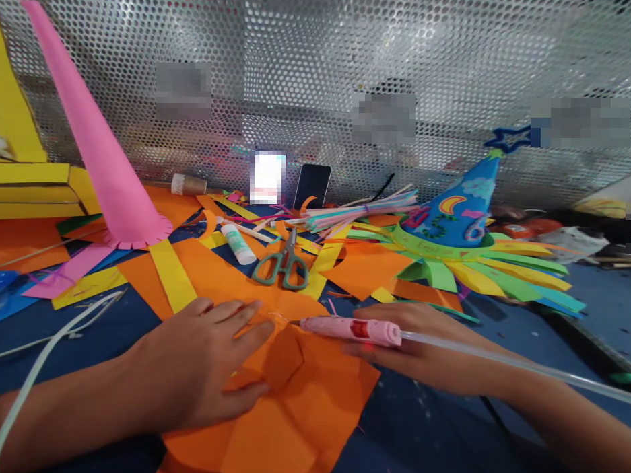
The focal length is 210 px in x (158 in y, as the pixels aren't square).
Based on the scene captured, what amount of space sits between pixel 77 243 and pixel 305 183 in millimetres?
479

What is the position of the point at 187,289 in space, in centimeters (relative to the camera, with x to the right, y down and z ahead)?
(-18.1, 10.0, 26.7)

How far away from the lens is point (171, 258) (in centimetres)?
30.1

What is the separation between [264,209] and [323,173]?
0.577ft

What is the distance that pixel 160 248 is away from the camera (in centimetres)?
31.0

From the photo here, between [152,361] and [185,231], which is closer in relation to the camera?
[152,361]

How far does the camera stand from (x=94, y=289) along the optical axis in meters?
0.230

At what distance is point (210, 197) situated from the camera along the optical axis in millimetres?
464

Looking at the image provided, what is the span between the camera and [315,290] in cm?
32.8

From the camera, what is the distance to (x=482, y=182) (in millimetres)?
360

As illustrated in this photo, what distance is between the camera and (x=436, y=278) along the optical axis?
1.144ft

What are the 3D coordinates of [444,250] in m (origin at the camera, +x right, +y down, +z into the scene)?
(0.206, 0.029, 0.403)

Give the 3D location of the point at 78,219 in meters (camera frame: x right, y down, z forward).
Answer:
(-0.454, -0.042, 0.314)

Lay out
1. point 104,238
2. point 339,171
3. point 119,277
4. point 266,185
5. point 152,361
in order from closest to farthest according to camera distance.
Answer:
point 152,361 < point 119,277 < point 104,238 < point 266,185 < point 339,171

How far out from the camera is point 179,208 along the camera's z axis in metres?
0.416

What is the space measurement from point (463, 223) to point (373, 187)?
23.3 centimetres

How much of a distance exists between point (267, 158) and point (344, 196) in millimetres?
233

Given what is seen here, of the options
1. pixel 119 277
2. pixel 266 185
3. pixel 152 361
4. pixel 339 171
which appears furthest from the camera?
pixel 339 171

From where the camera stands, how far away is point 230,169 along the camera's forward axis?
0.481 metres

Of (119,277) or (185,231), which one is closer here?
(119,277)

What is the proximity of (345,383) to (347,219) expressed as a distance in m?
0.350

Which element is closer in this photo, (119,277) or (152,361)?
(152,361)

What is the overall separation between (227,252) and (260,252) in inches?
2.31
